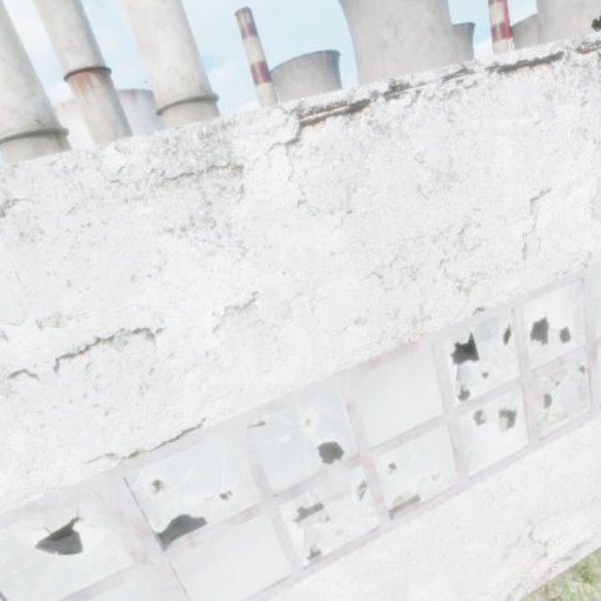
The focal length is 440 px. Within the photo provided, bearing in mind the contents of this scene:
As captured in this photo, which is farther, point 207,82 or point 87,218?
point 207,82

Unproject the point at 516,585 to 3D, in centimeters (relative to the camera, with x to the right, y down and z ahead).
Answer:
(358, 472, 653)

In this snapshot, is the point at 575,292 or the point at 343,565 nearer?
the point at 343,565

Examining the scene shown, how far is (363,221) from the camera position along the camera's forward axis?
191 inches

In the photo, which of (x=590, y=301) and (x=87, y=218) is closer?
(x=87, y=218)

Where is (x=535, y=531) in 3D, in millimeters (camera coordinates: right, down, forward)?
(3821, 3747, 6467)

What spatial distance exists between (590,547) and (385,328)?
6.10 metres

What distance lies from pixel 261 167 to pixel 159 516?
10982 mm

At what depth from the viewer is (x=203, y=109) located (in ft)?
72.7

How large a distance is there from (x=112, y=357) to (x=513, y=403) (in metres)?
11.2

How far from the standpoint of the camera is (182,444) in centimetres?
464

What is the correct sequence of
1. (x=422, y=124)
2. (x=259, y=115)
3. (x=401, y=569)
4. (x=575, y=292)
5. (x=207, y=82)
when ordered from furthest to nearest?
1. (x=207, y=82)
2. (x=575, y=292)
3. (x=401, y=569)
4. (x=422, y=124)
5. (x=259, y=115)

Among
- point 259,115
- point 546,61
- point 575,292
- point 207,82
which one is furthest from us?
point 207,82

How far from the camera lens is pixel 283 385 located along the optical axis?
484 centimetres

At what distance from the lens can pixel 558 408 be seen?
11.0 meters

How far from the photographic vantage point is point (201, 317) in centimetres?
449

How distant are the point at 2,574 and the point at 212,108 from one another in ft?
65.3

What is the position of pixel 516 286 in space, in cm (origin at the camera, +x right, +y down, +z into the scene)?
(284, -18, 561)

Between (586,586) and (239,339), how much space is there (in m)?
6.90

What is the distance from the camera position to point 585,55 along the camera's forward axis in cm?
540

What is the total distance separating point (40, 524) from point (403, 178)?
37.3 feet

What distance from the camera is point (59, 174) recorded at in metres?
4.01

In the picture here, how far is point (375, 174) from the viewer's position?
4.83 m
